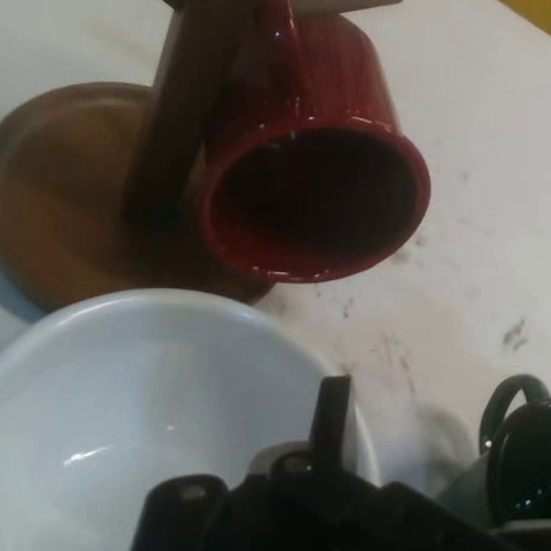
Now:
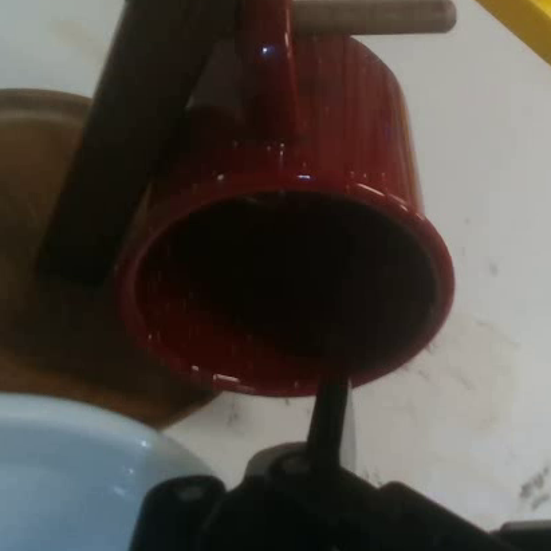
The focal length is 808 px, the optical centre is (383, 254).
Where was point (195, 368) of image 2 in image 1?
[255, 268]
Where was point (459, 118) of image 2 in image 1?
[420, 56]
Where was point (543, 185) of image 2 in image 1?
[498, 103]
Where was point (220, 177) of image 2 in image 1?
[260, 126]
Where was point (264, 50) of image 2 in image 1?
[277, 33]
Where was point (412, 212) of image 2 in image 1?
[393, 132]
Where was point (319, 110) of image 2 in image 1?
[319, 70]
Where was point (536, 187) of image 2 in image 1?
[492, 105]
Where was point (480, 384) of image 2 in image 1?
[464, 265]
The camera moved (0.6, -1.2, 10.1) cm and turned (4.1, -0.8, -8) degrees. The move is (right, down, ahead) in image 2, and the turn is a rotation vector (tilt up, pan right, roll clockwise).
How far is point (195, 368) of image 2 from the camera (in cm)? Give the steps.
In image 1: (255, 268)
Lens distortion: small
With the camera's turn undone = (255, 268) rotated by (-4.1, 0.8, 8) degrees = (261, 309)
Disparity in x = 261 - 195 = 66 px
Pixels from centre = 261 - 383 = -122 px
Depth = (focal length * move right - pixels from centre * move ahead) / disparity = (808 * 0.6 - (-122) * 10.1) / 66 = (484.8 - (-1232.2)) / 66 = 1717 / 66 = 26.0 cm
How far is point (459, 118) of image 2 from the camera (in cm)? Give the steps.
In image 1: (420, 56)
Lens distortion: small
With the camera's turn undone = (420, 56) rotated by (-4.1, 0.8, 8) degrees = (454, 124)
Disparity in y = 124 - 118 = 6 px, too small to triangulate
Depth ~ 50.0 cm
